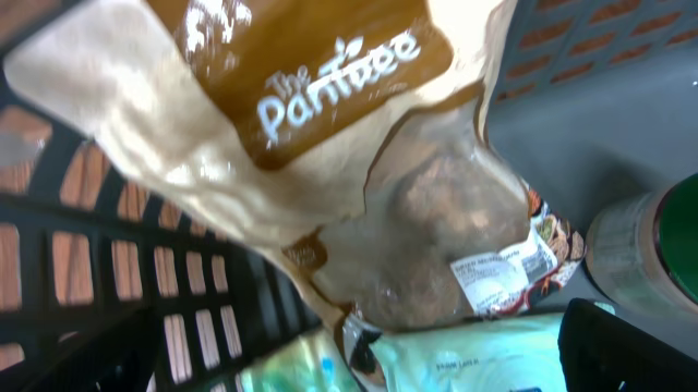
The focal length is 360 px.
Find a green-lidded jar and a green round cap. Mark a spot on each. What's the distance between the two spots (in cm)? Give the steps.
Green-lidded jar: pixel (644, 232), depth ~ 16.2 cm
Green round cap: pixel (680, 212), depth ~ 14.6 cm
Gap in the image plane ~ 1.0 cm
Depth gap = 16.2 - 14.6 = 1.6 cm
Total distance = sqrt(gap in the image plane**2 + depth gap**2) = sqrt(1.0**2 + 1.6**2) = 1.9 cm
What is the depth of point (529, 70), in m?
0.194
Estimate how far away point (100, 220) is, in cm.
12.9
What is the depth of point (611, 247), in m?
0.185
